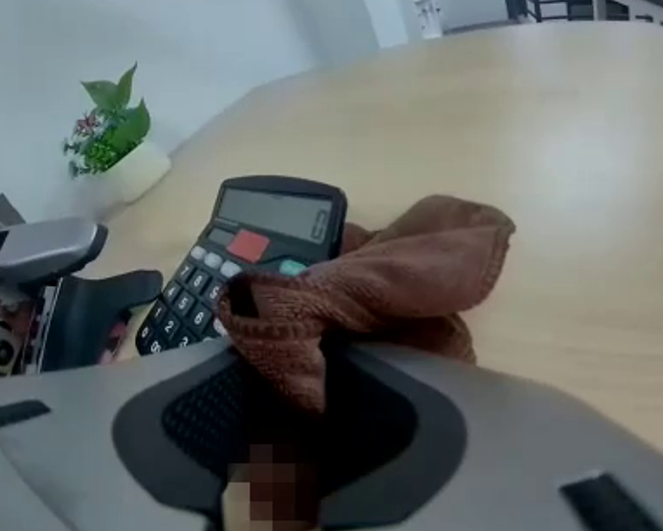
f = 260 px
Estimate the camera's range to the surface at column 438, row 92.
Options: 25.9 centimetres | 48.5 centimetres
25.9 centimetres
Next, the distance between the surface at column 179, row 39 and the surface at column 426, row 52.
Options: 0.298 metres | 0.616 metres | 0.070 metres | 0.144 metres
0.616 metres
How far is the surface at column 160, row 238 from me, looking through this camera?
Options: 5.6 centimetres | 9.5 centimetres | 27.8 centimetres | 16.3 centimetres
27.8 centimetres
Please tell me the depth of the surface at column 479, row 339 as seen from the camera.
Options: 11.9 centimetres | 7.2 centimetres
11.9 centimetres
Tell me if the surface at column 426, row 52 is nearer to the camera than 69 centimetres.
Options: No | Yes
Yes
